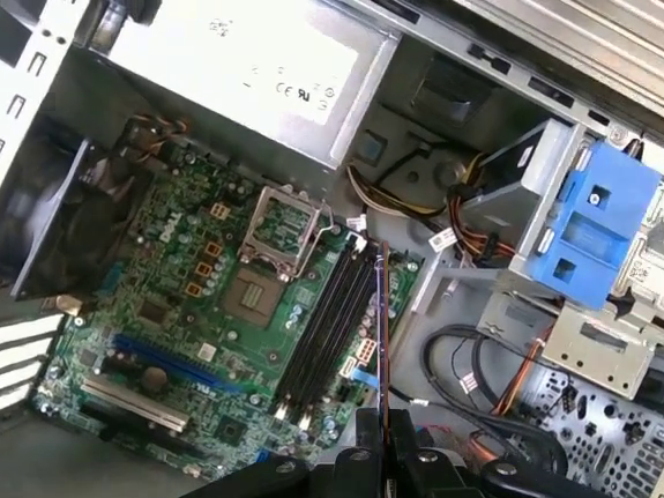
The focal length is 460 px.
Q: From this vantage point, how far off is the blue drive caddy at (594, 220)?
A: Approximately 23.8 cm.
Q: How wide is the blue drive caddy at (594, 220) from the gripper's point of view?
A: Around 4.4 cm across.
